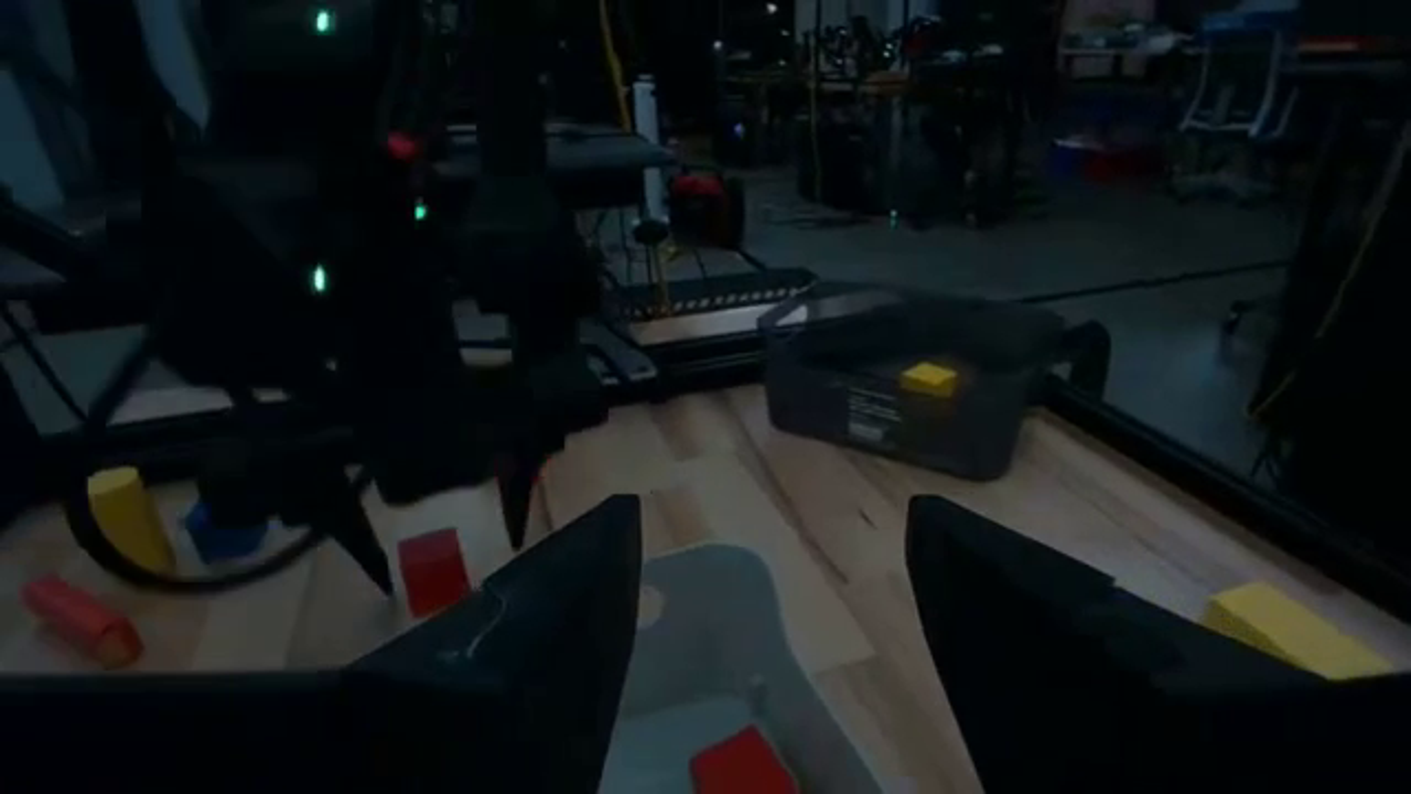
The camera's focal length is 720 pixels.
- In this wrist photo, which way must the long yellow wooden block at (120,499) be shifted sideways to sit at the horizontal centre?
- right
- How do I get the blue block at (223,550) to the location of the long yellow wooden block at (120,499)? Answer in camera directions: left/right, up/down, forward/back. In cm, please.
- left by 3.3 centimeters, up by 3.5 centimeters and back by 3.4 centimeters
